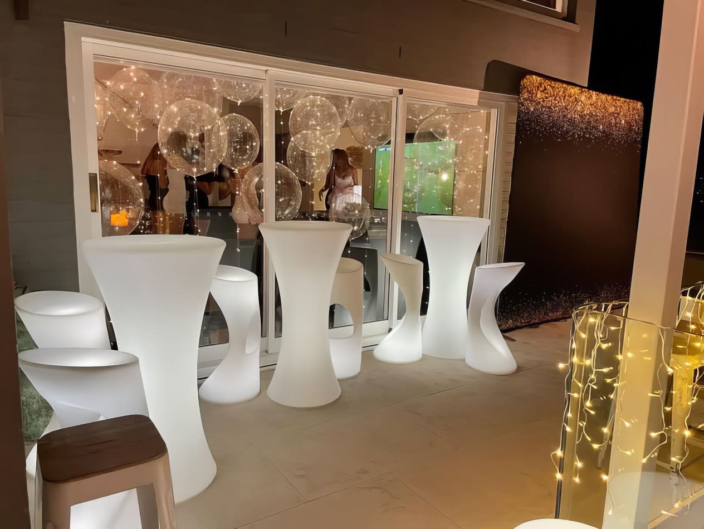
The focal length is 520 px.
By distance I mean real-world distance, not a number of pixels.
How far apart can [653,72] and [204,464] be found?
5.33 metres

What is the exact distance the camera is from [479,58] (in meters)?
3.93

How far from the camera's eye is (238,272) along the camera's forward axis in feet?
9.24

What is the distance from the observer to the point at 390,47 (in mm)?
3479

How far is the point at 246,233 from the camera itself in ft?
10.8

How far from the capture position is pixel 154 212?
9.64 feet

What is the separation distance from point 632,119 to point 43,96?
15.9 feet

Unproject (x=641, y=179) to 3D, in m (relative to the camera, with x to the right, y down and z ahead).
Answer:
(3.00, -0.88, 5.42)

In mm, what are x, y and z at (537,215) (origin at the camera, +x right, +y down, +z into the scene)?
(1527, -406, 4312)

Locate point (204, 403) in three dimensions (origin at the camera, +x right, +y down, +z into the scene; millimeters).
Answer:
(-777, 733, 2748)

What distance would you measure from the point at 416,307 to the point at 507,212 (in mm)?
1325

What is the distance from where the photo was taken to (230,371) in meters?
2.75

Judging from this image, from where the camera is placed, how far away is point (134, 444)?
1.28m

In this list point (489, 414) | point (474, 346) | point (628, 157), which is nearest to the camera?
point (489, 414)

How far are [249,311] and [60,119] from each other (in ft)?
4.17

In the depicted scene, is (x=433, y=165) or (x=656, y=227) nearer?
(x=656, y=227)

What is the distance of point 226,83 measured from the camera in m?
3.06

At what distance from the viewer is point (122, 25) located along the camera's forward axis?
8.36 ft

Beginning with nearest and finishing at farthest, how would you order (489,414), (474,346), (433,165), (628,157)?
1. (489,414)
2. (474,346)
3. (433,165)
4. (628,157)

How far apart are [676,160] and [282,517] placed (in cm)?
168

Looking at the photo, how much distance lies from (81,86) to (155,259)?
1.33 metres

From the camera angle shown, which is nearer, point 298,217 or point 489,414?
point 489,414

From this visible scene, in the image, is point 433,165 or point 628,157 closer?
point 433,165
